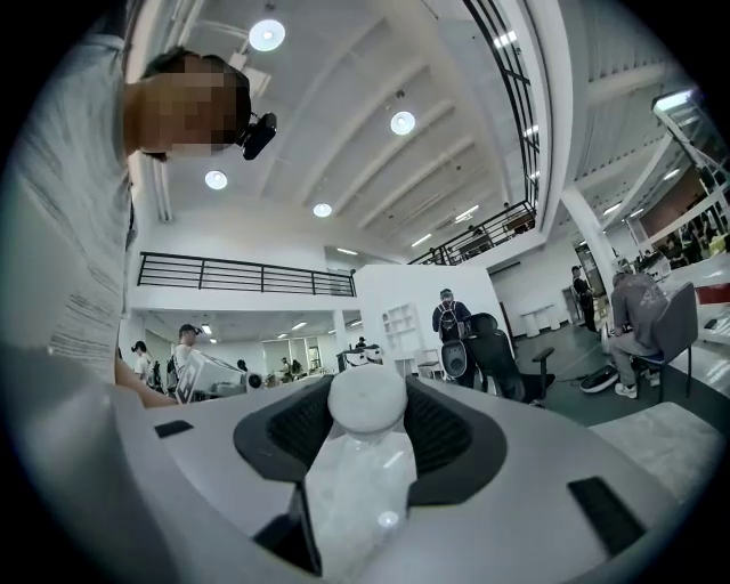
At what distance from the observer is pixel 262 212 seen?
4.78 metres

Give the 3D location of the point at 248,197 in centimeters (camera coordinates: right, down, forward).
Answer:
(-390.7, -315.7, 453.5)

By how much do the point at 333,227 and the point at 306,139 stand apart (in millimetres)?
3329

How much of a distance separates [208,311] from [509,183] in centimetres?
1003.1

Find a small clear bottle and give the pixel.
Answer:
(356, 492)

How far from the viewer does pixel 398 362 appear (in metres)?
4.18

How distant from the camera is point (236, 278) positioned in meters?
3.80

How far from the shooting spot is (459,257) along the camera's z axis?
529.7cm

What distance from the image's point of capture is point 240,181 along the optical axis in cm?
400.4

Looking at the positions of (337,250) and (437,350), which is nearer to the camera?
(437,350)

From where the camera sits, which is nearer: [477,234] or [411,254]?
[477,234]

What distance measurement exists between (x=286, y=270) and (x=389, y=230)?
5.23 metres

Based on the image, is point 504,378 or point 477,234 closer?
point 504,378

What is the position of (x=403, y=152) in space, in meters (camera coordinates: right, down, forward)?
(1.142, -4.584, 4.571)

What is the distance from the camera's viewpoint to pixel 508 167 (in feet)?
13.05

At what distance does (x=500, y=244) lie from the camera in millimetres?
4202

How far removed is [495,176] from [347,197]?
226.24 inches

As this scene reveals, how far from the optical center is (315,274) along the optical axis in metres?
5.43
